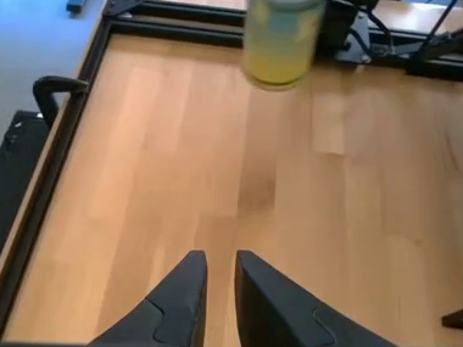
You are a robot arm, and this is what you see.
(1) State whether the yellow-green label at [282, 31] appears left or right of the gripper.
Solution: Right.
(2) From the tips of the fingers, how far forward along the approach axis is the yellow-green label at [282, 31]?
Solution: 284 mm ahead.
